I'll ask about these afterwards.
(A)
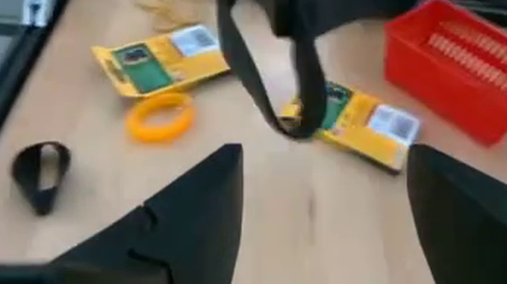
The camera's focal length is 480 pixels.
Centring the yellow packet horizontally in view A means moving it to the left.
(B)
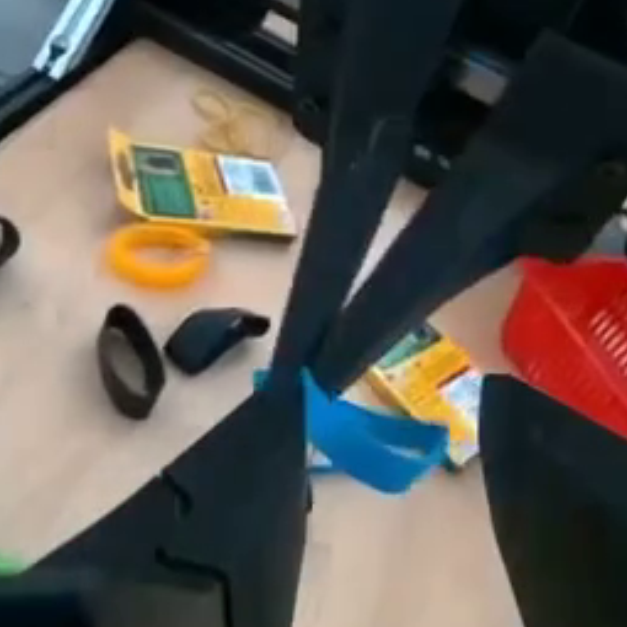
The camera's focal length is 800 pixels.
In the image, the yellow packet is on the left.
